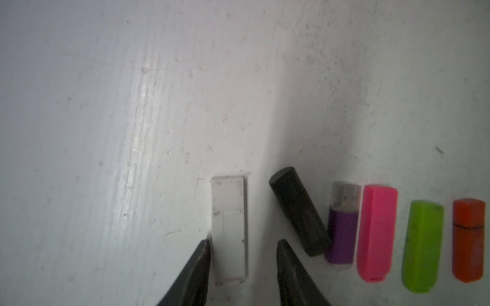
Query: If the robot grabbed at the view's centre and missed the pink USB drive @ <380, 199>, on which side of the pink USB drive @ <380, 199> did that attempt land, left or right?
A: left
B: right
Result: A: left
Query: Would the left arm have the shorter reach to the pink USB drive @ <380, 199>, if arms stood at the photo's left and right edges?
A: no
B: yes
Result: A: no
